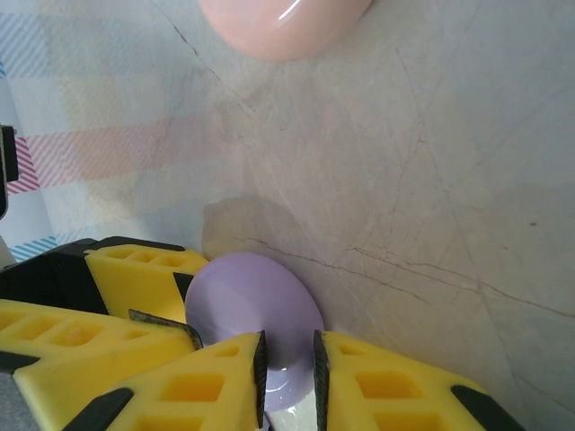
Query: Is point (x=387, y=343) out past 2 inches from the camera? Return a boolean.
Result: true
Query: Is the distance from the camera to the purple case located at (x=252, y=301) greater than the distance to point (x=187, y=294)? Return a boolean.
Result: false
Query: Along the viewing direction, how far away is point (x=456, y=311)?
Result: 0.071 metres
